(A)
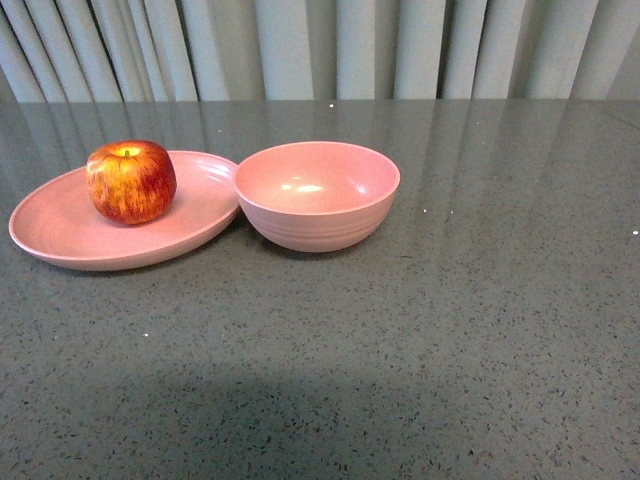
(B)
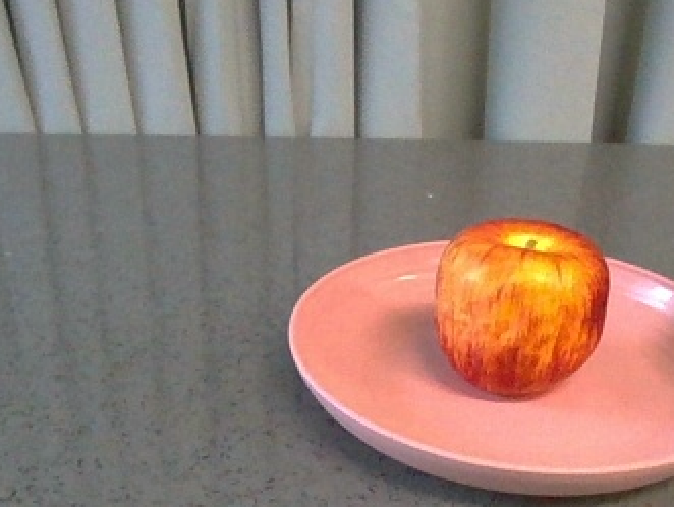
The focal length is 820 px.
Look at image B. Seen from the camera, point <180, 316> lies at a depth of forty-one centimetres.
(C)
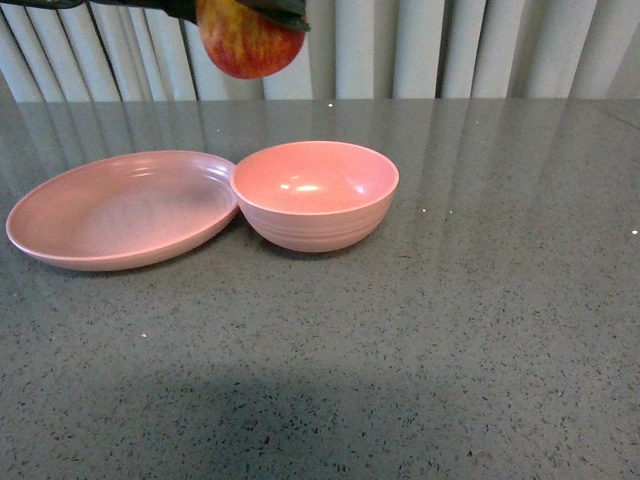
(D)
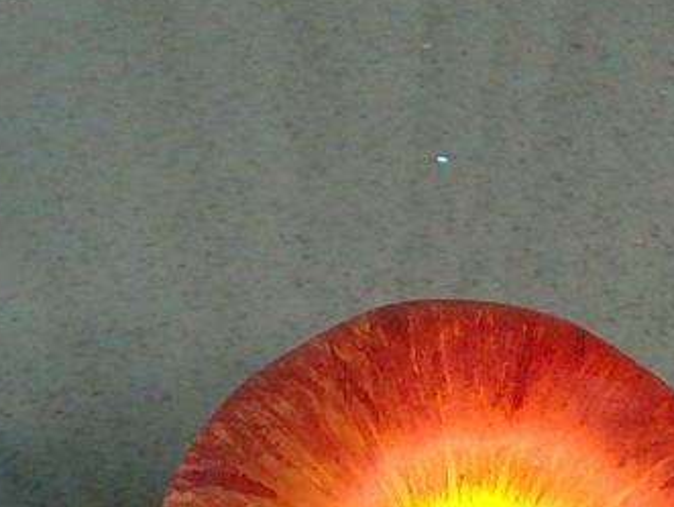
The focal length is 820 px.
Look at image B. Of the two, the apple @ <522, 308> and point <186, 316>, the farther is point <186, 316>.
